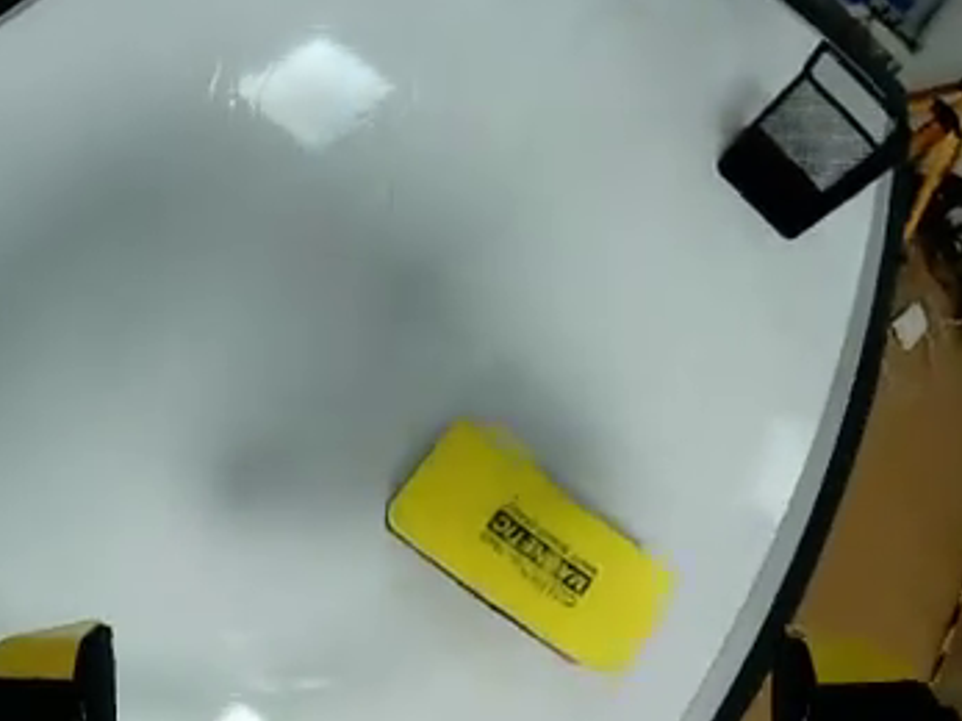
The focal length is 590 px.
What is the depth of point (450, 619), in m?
0.214
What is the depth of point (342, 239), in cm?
25.2
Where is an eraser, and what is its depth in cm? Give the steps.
Location: (530, 539)
Opposite edges: (490, 606), (575, 500)
Span in pixels = sqrt((575 - 490)^2 + (606 - 500)^2) = 136 px
Real span ≈ 5.0 cm
Depth = focal length * real span / span in pixels = 590 * 5.0 / 136 = 21.7 cm
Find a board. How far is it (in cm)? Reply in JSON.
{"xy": [234, 259], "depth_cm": 23.9}
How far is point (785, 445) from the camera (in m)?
0.274
